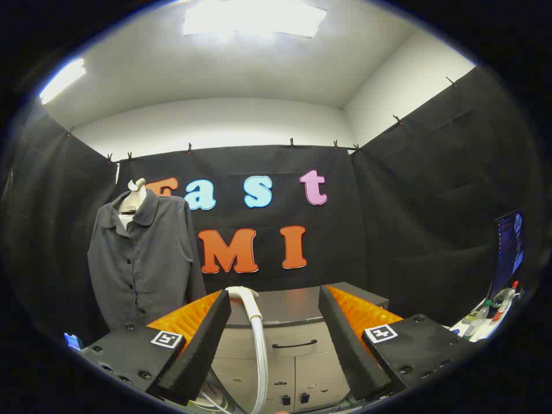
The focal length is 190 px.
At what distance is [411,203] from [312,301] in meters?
0.893

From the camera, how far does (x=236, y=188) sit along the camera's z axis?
4.184 ft

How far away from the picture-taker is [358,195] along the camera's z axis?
4.577ft

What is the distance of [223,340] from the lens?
1.156ft

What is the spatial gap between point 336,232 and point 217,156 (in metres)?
1.090

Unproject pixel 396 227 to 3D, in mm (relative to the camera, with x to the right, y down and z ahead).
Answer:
(782, 143, 1038)

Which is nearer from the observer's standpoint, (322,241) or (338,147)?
(322,241)

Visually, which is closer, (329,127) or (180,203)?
(180,203)

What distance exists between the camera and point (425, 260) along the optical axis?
77.3 centimetres

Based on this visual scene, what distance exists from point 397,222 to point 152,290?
1321mm

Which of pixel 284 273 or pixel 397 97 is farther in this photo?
pixel 397 97

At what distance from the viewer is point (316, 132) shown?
2425 mm

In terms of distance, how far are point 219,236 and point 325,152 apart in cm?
113.1

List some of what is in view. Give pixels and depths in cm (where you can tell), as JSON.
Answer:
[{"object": "white hose", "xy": [260, 362]}, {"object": "grey shirt", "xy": [144, 259], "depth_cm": 45.6}, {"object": "grey cabinet", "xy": [296, 351], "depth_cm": 36.3}, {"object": "garment steamer", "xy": [243, 296], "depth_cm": 51.2}]

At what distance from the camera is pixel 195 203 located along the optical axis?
1.198 meters

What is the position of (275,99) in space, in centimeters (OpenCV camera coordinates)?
(0.2, -194.1, 251.8)

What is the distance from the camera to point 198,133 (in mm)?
2121

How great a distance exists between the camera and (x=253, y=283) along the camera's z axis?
1115 millimetres
